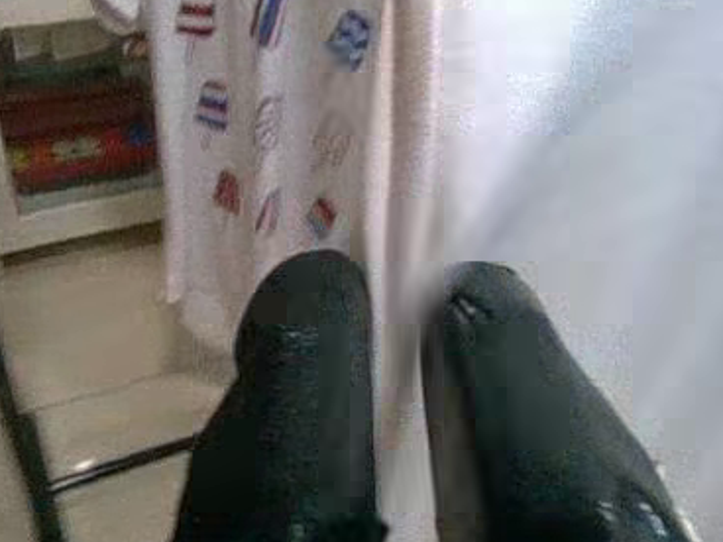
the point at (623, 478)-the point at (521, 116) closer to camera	The point at (623, 478).
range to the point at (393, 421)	0.092 m.
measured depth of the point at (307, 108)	0.690 m.
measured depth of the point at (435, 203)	0.091 m.
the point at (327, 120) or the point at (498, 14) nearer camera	The point at (498, 14).
